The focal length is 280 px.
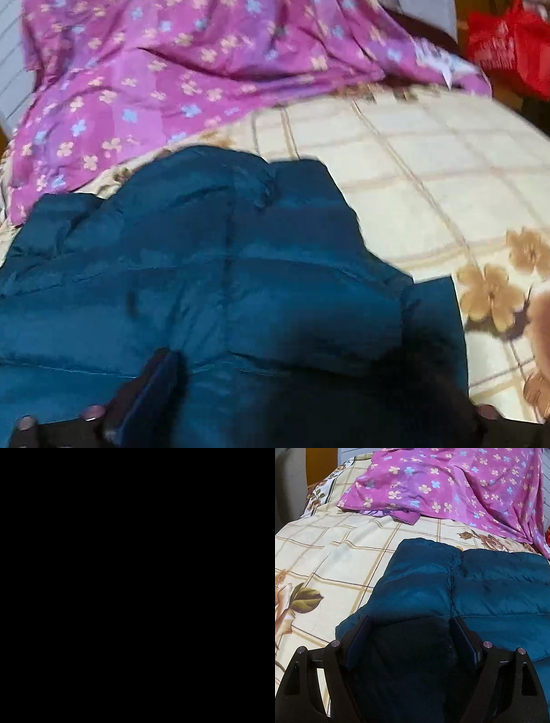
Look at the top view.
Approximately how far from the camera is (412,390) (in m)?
0.082

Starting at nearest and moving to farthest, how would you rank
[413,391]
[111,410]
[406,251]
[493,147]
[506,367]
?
[111,410] → [413,391] → [506,367] → [406,251] → [493,147]

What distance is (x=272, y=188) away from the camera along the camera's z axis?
0.192 meters

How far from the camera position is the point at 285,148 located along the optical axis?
0.337 m

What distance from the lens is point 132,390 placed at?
72 mm

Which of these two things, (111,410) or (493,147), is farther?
(493,147)

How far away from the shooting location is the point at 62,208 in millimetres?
203

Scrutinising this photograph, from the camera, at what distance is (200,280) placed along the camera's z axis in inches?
4.87

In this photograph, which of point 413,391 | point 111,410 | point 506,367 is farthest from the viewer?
point 506,367

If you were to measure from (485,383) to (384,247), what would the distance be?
4.60 inches

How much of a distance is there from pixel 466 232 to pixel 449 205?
1.32 inches

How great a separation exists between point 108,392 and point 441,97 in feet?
1.906

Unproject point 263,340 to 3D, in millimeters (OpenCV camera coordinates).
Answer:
(-5, 46, 105)

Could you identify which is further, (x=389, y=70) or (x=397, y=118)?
(x=389, y=70)

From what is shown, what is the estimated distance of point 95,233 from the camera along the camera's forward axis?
0.574ft

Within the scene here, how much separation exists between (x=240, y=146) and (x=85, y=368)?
0.327 meters

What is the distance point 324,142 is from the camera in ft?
1.078

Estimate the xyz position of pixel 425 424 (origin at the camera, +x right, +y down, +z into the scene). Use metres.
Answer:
(0.052, 0.066, 0.067)

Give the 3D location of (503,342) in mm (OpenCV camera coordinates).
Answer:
(139, 64, 116)

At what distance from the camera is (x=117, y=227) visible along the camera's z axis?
0.175m

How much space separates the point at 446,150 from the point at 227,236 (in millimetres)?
271

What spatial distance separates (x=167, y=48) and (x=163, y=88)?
117 mm
